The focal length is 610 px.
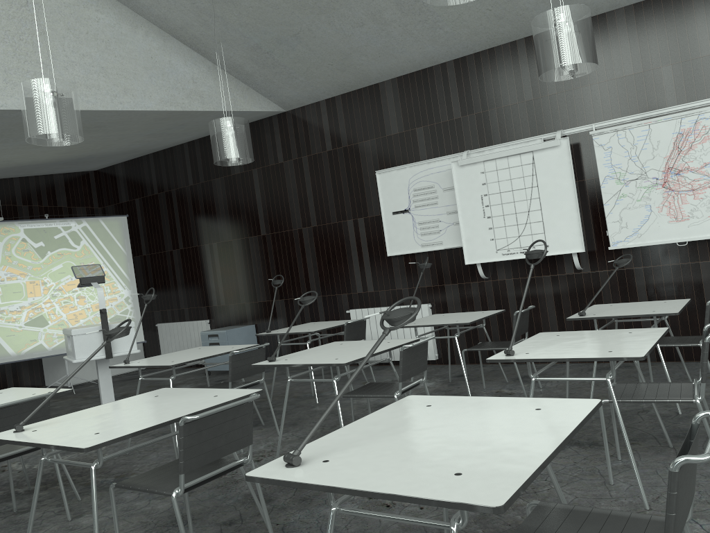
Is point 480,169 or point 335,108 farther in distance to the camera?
point 335,108

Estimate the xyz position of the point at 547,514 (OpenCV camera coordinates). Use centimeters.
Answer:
(54, 70, 173)

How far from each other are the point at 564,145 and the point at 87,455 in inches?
191

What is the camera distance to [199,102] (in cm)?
658

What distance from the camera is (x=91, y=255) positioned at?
8.32 meters

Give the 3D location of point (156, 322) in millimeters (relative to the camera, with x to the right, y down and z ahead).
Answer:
(-3046, 856, 9428)

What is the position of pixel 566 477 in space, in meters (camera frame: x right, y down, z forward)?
(1.06, 1.06, 3.09)

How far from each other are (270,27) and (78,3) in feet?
5.82

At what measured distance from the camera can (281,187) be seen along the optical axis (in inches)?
311

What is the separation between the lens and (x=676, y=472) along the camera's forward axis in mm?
1261

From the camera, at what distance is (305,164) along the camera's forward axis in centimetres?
768

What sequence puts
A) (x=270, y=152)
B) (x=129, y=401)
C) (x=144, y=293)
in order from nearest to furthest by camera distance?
1. (x=129, y=401)
2. (x=270, y=152)
3. (x=144, y=293)

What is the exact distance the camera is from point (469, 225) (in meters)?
6.29

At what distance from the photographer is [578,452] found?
345 cm

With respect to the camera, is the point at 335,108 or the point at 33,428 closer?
the point at 33,428

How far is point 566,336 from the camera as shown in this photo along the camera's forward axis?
3.41m

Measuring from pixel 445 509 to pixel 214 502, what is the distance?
160 cm

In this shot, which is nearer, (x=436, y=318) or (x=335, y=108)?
(x=436, y=318)

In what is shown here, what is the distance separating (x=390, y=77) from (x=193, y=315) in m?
4.45

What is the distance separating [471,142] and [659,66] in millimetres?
1847

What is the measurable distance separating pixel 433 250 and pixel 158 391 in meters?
4.20

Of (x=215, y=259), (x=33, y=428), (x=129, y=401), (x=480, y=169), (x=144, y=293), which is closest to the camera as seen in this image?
(x=33, y=428)

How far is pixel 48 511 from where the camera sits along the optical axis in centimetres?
348
